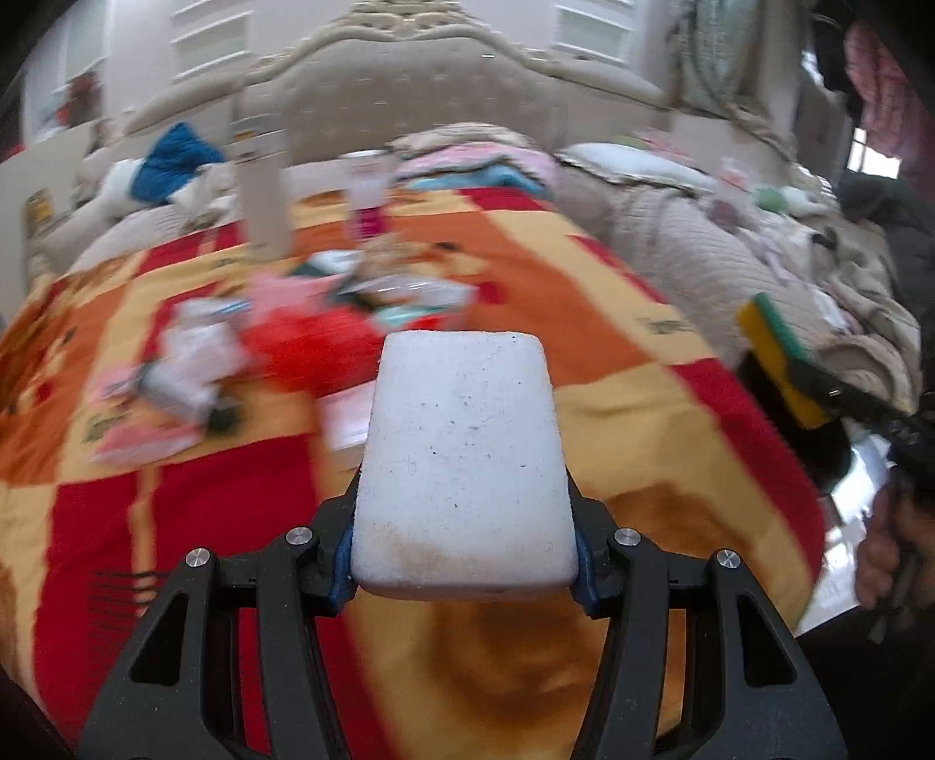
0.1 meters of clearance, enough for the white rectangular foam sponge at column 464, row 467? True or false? true
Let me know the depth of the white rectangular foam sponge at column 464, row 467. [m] 0.092
